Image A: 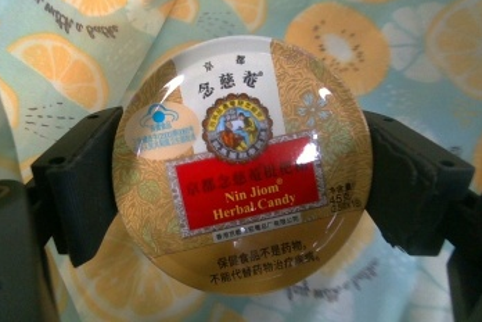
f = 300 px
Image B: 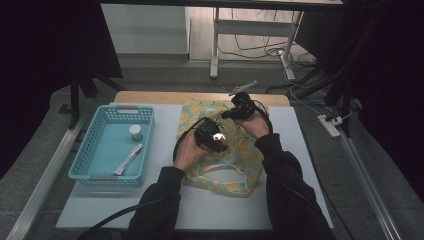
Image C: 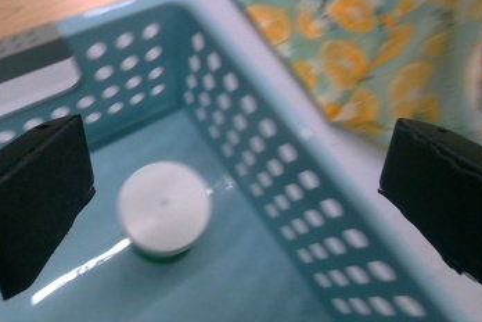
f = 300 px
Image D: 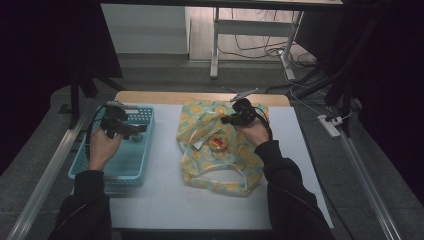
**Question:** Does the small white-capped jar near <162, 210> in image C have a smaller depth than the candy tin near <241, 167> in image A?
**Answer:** No.

